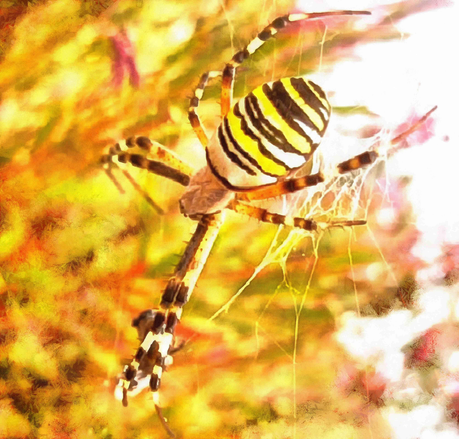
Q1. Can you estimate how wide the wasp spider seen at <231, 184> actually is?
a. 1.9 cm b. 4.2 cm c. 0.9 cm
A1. a

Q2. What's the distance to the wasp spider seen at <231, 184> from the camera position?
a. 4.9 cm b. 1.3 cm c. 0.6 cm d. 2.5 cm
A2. a

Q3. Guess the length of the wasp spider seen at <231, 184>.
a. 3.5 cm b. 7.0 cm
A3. a

